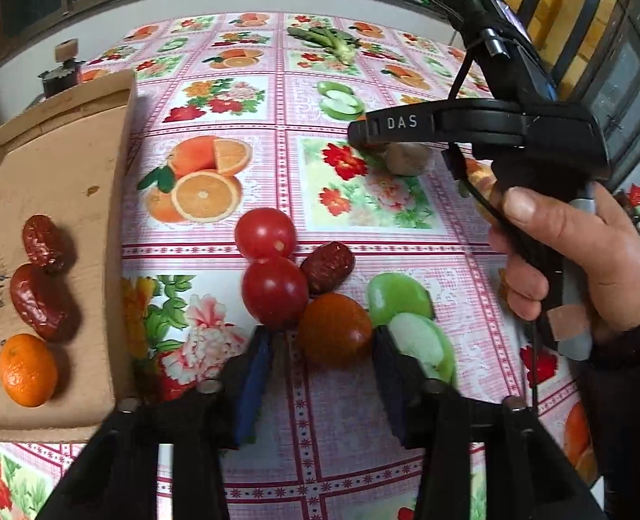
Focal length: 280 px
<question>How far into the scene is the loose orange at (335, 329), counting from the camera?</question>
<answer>about 11.2 cm</answer>
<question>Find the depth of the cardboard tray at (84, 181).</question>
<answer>about 15.0 cm</answer>
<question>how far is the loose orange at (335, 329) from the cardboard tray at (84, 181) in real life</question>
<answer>about 20.6 cm</answer>
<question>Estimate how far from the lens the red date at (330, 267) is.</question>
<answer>about 13.4 cm</answer>
